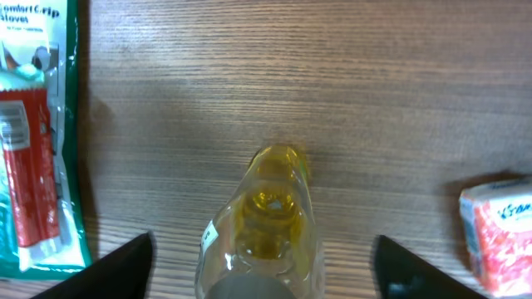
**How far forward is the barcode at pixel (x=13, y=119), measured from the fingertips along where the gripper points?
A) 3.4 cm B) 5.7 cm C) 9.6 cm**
C) 9.6 cm

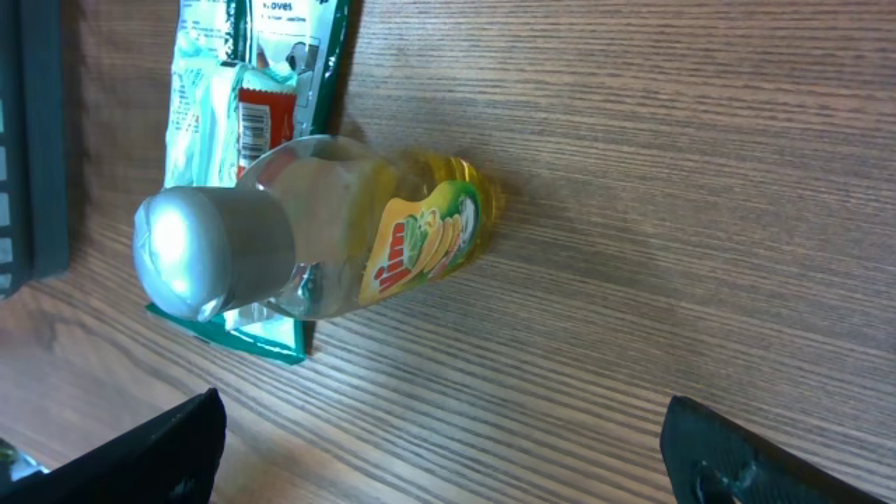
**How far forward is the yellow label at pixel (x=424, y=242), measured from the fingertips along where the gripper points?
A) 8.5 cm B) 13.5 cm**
A) 8.5 cm

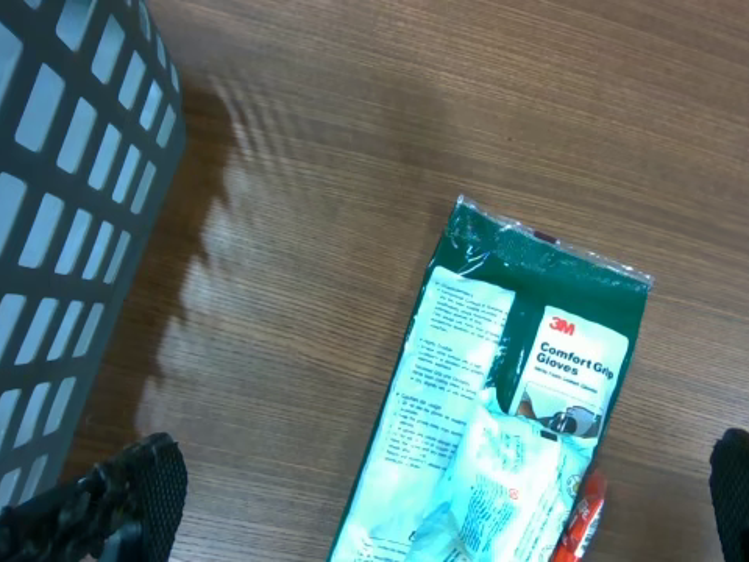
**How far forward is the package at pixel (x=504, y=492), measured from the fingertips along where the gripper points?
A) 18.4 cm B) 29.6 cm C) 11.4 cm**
C) 11.4 cm

